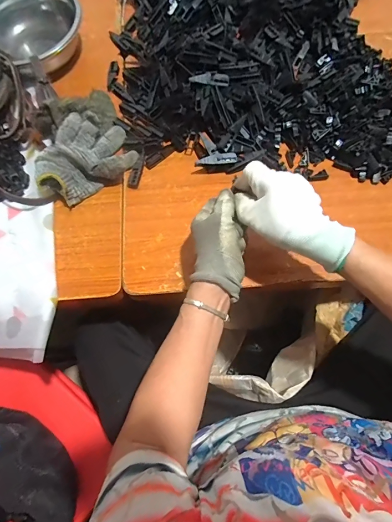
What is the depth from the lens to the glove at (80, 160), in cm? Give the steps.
Opposite edges: (120, 126), (64, 203)
Actual span across the view ~ 15.3 cm
Span in the image = sqrt((120 - 64)**2 + (203 - 126)**2) = 95 px
Focal length ~ 310 px
Depth = focal length * actual span / span in the image = 310 * 15.3 / 95 = 49.9 cm
